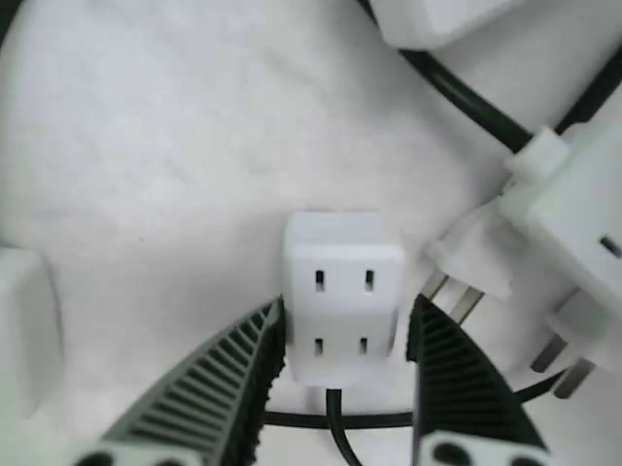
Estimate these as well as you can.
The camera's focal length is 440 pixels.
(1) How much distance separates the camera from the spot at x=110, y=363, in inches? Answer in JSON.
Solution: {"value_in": 5.9}
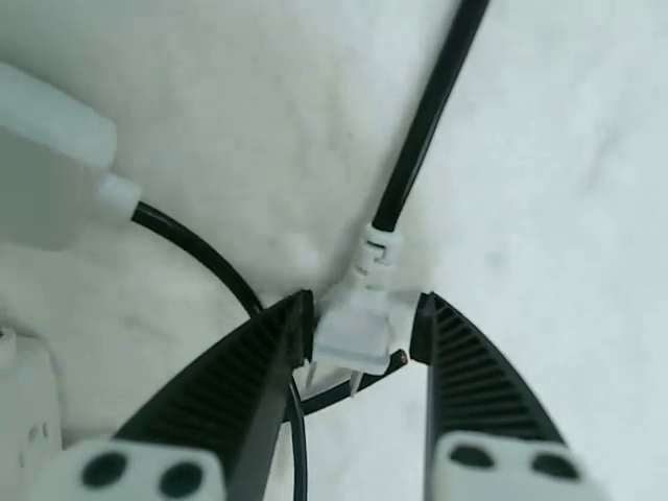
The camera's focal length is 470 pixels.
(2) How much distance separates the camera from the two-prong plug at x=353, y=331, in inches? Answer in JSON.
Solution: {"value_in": 4.9}
